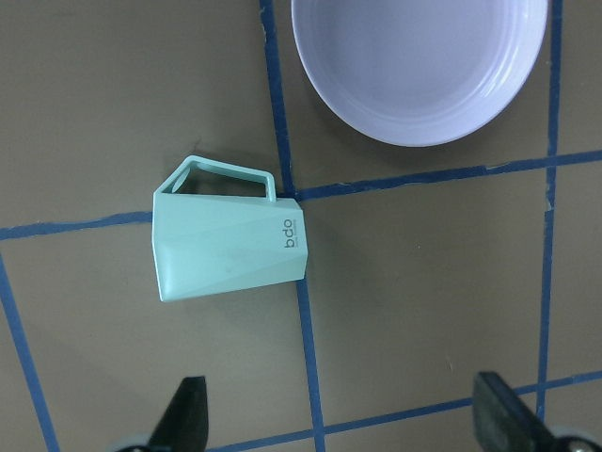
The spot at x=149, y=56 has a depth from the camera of 32.9cm.
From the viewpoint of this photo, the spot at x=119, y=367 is 38.7cm away.
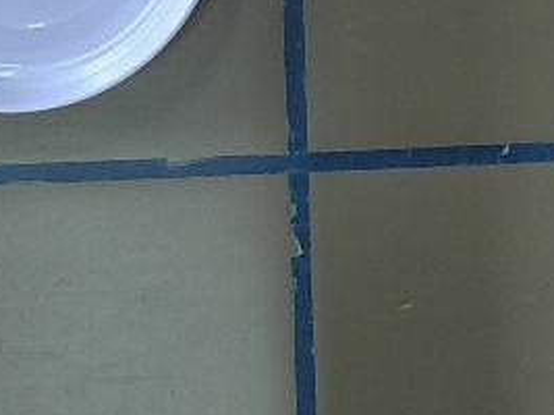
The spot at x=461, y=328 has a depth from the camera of 48.4cm.
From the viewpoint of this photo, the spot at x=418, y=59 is 46.6cm away.
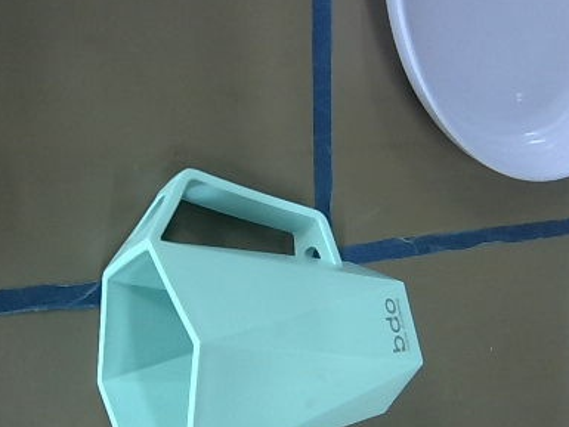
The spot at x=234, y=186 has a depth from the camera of 26.8cm.
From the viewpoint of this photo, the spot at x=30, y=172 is 24.3cm away.
